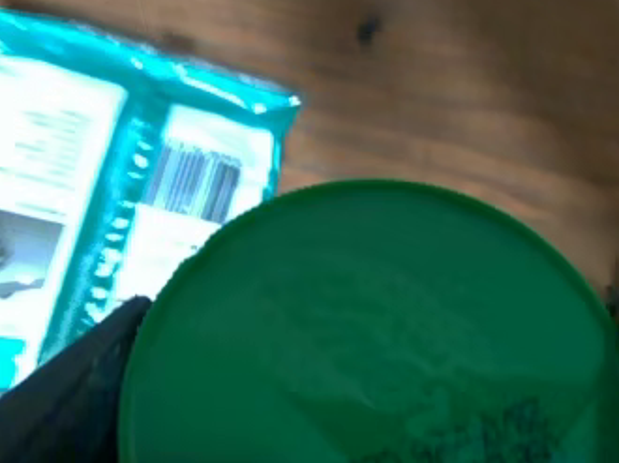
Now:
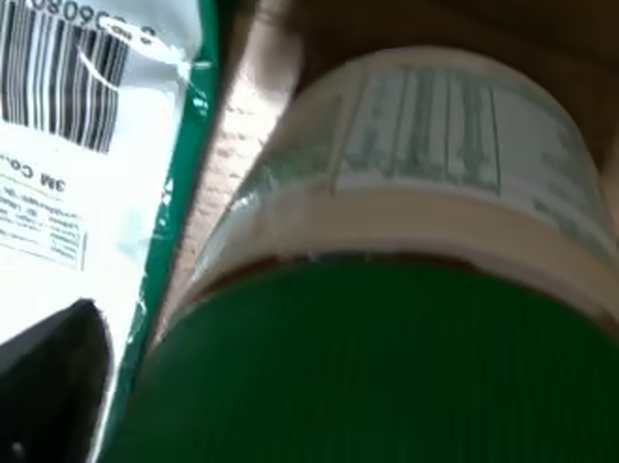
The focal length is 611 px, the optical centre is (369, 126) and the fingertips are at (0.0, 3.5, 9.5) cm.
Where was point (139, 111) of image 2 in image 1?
[241, 198]
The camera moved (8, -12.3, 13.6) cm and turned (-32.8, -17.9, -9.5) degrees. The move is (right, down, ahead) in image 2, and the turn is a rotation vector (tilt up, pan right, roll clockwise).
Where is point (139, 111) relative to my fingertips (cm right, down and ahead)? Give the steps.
Same point in image 1: (241, 198)
Lens distortion: small
Corrected for the turn = (241, 198) rotated by (32.8, 17.9, 9.5) degrees = (456, -181)
Shift in x = 456 - 139 = 317 px
Pixels from centre = 456 - 369 = 87 px
Depth = (focal length * move right - pixels from centre * move ahead) / shift = (611 * 8 - 87 * 13.6) / 317 = (4888 - 1183.2) / 317 = 3704.8 / 317 = 11.7 cm
Right of the camera = (x - centre x) * depth / focal length = (139 - 369) * 11.7 / 611 = -4.4 cm
Down from the camera = (y - centre y) * depth / focal length = (111 - 126) * 11.7 / 611 = -0.3 cm
From the fingertips = (right, down, depth) - fingertips = (-4.4, -0.3, 11.7) - (0.0, 3.5, 9.5) = (-4.4, -3.8, 2.2) cm
Would closing now pinch that exact spot? no
